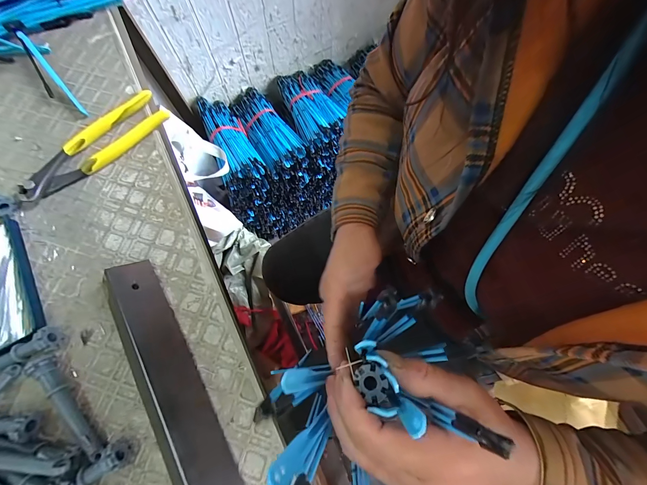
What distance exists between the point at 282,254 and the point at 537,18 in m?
0.478

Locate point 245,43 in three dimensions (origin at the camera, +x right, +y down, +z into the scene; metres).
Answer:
(-0.203, -0.518, 0.734)

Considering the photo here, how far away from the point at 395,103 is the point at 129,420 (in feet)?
1.268

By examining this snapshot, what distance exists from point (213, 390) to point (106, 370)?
97mm

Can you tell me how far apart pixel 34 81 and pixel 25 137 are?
7.9cm

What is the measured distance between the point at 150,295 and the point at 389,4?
35.36 inches

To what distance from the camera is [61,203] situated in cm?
29.3

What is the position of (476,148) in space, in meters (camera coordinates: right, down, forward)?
(0.090, -0.055, 0.166)

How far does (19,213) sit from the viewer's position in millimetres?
288

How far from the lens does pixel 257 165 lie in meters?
0.708

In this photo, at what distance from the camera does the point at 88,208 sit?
29.0cm

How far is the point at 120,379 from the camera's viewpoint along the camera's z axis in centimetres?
24.4

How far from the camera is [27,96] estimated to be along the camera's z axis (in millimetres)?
333

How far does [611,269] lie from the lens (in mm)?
149

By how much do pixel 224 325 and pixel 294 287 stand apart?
32.5cm

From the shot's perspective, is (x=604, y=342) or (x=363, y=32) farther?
(x=363, y=32)

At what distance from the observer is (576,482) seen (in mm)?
173

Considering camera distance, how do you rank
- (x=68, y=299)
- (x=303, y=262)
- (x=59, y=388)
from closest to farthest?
(x=59, y=388)
(x=68, y=299)
(x=303, y=262)

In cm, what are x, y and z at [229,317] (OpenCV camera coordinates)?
(-8.6, 6.8, 25.8)

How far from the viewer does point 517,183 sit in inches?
6.81

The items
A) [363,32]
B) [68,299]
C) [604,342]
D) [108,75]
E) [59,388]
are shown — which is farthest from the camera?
[363,32]

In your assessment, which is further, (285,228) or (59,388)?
(285,228)

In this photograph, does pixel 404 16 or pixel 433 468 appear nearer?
pixel 433 468
